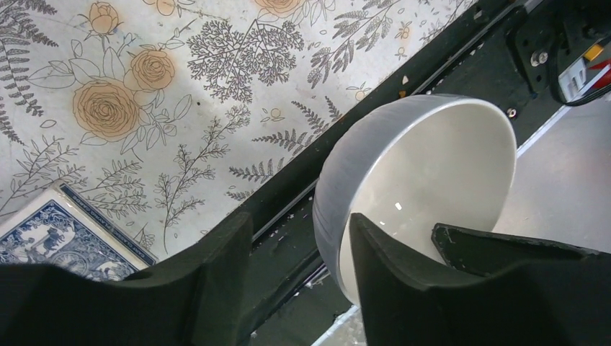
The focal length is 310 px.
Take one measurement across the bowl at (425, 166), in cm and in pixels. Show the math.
True span ≈ 11.2 cm
Edges: (315, 235), (513, 131)
Span in the image = √((513 - 315)² + (235 - 131)²) = 224 px
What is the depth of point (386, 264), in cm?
8.6
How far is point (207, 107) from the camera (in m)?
0.226
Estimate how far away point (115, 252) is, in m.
0.214
